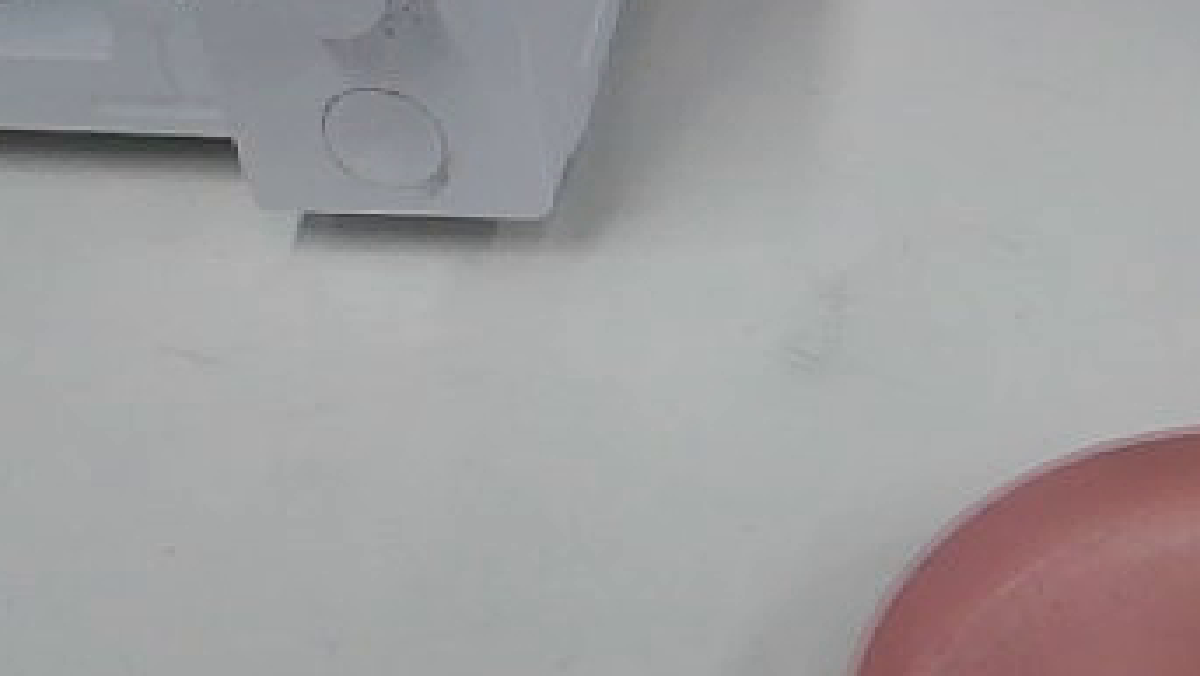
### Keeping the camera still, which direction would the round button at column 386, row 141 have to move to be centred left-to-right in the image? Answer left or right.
right

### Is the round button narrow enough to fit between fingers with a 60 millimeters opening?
yes

